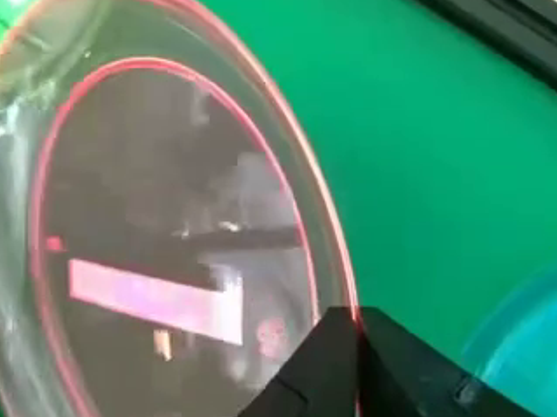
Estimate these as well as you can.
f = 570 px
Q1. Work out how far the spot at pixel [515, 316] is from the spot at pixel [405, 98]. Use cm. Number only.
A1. 9.6

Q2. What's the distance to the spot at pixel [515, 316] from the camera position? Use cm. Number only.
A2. 21.9

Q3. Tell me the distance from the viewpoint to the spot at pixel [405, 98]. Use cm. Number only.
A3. 22.5

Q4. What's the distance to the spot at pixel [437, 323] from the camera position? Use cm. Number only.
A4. 22.4

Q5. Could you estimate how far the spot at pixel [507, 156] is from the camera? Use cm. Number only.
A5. 21.9

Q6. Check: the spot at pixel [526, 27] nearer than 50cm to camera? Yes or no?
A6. Yes.

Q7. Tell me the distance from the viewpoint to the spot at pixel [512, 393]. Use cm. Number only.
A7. 21.9

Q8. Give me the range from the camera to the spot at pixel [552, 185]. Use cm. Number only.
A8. 21.7

